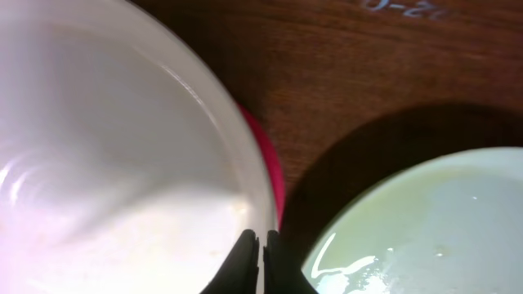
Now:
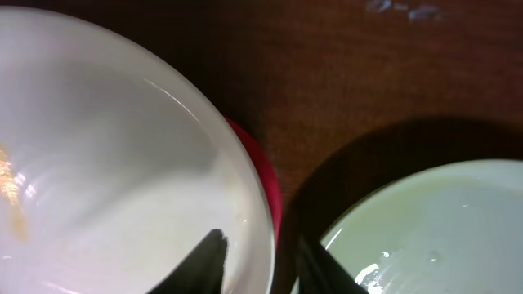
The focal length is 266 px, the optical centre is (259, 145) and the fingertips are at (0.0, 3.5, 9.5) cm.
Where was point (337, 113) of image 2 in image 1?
[345, 96]
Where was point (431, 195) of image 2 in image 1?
[439, 186]
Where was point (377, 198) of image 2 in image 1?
[383, 189]
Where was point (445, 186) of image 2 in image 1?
[455, 177]
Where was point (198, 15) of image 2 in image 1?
out of view
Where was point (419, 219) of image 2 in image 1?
[425, 212]
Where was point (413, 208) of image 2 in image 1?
[419, 200]
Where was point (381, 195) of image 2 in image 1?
[388, 186]
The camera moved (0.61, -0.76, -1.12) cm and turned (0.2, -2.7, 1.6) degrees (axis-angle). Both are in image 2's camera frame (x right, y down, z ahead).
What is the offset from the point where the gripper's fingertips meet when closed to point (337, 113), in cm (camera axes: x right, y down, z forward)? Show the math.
Match in image 1: (345, 96)
Lens distortion: small
With the camera's turn undone = (345, 96) rotated by (-0.2, 2.7, -1.6) degrees = (358, 94)
Disparity in x = 358 - 337 = 21 px
Pixels from centre = 358 - 259 = 99 px
Depth = (focal length * move right - pixels from centre * move ahead) / disparity = (266 * 0.61 - 99 * (-1.12)) / 21 = (162.26 - (-110.88)) / 21 = 273.14 / 21 = 13.0 cm
Right of the camera = (x - centre x) * depth / focal length = (337 - 259) * 13.0 / 266 = 3.8 cm
Down from the camera = (y - centre y) * depth / focal length = (113 - 145) * 13.0 / 266 = -1.6 cm
Offset = (right, down, depth) - fingertips = (3.8, -1.6, 13.0) - (0.0, 3.5, 9.5) = (3.8, -5.1, 3.5) cm
If I closed now, would that point be between the fingertips? no
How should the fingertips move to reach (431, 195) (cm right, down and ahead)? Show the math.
Match in image 1: (439, 186)
Lens distortion: small
With the camera's turn undone = (439, 186) rotated by (-0.2, 2.7, -1.6) degrees = (459, 183)
Disparity in x = 459 - 431 = 28 px
Pixels from centre = 459 - 259 = 200 px
Depth = (focal length * move right - pixels from centre * move ahead) / disparity = (266 * 0.61 - 200 * (-1.12)) / 28 = (162.26 - (-224)) / 28 = 386.26 / 28 = 13.8 cm
Right of the camera = (x - centre x) * depth / focal length = (431 - 259) * 13.8 / 266 = 8.9 cm
Down from the camera = (y - centre y) * depth / focal length = (195 - 145) * 13.8 / 266 = 2.6 cm
Offset = (right, down, depth) - fingertips = (8.9, 2.6, 13.8) - (0.0, 3.5, 9.5) = (8.9, -0.9, 4.3) cm
If I closed now, would that point be between the fingertips? no
